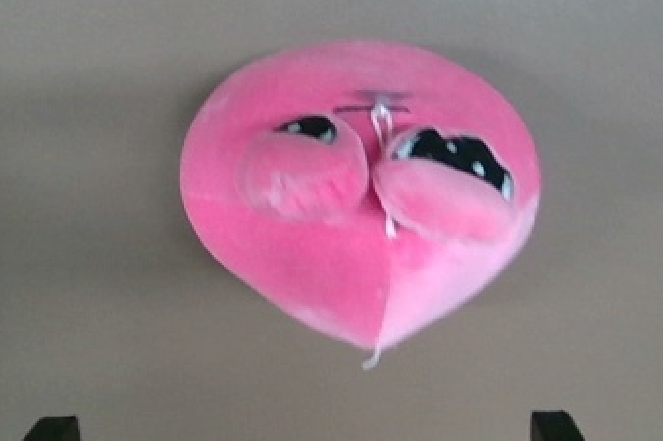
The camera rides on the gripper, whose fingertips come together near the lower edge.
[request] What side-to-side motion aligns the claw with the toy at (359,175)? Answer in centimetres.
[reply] The left-right offset of the toy at (359,175) with respect to the end effector is 1.3 centimeters to the right.
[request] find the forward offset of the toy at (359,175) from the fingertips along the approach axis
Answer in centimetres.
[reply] The forward offset of the toy at (359,175) from the gripper's fingertips along the approach axis is 12.8 centimeters.
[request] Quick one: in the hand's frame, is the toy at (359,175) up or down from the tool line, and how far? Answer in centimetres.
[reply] The up/down offset of the toy at (359,175) from the tool axis, in the gripper frame, is 3.5 centimeters up.
